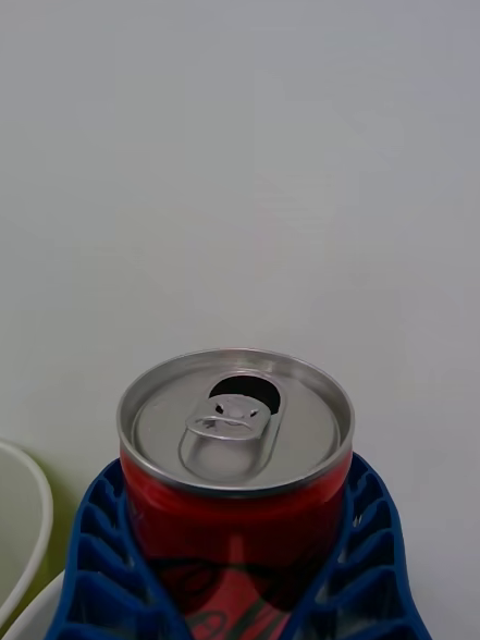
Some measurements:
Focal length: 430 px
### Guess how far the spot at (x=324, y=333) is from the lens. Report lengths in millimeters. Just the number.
217

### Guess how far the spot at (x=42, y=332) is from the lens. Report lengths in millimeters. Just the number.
264

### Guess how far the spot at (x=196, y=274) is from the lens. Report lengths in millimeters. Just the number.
228

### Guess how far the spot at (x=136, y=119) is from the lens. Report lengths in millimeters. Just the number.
215

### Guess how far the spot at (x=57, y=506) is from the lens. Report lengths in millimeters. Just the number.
314

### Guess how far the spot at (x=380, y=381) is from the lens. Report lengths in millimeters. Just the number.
216

